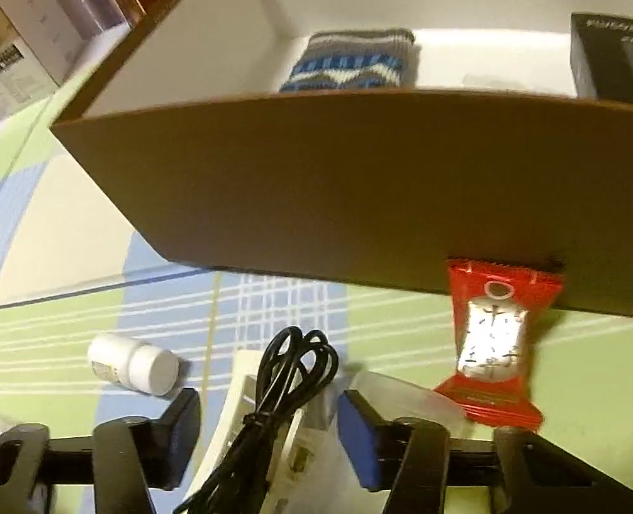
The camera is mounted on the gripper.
Input: Tell me whether pixel (195, 504) is closer to the camera than pixel (459, 17). (yes/no)
Output: Yes.
Input: How far away from the viewer does pixel (305, 59) sit?
Output: About 32.6 centimeters.
Input: Say the depth of pixel (433, 311).
Output: About 22.0 centimeters.
Input: Tell me how far into the scene pixel (507, 129) sits, measured from the camera.
Output: About 12.9 centimeters.
